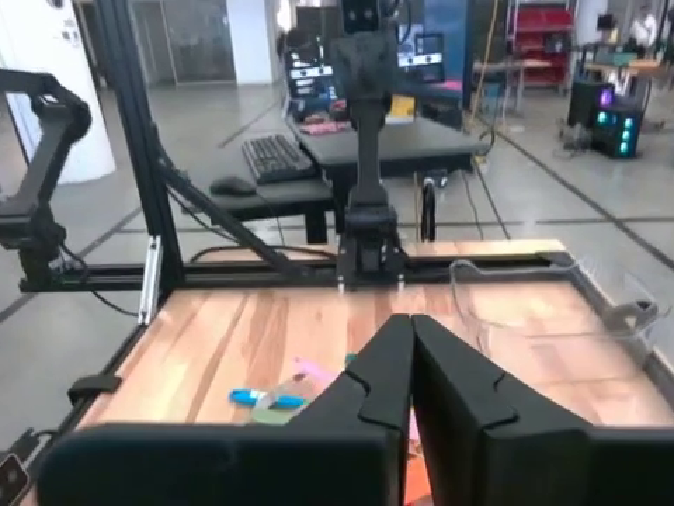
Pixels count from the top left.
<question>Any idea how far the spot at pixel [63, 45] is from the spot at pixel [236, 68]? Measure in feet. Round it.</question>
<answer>8ft</answer>
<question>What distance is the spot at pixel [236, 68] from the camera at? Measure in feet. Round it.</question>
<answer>19ft</answer>
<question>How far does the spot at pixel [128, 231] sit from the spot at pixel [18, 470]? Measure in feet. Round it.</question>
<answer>9ft</answer>
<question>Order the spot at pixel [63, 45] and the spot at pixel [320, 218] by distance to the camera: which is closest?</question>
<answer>the spot at pixel [320, 218]</answer>
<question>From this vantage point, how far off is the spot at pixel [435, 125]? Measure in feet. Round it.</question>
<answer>5ft</answer>
